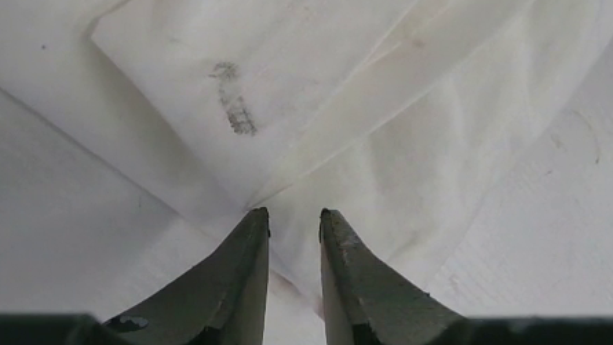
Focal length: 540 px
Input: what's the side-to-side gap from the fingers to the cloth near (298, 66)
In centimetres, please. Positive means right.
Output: 0.1
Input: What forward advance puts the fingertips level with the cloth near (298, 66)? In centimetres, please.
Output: 3.3
